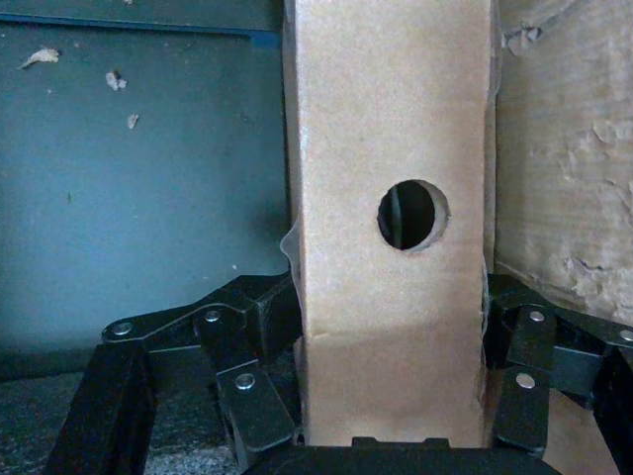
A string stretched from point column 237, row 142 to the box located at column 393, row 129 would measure 14cm.
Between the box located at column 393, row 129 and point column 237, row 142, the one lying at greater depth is point column 237, row 142.
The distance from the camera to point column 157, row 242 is 24cm.
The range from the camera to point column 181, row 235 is 24cm.
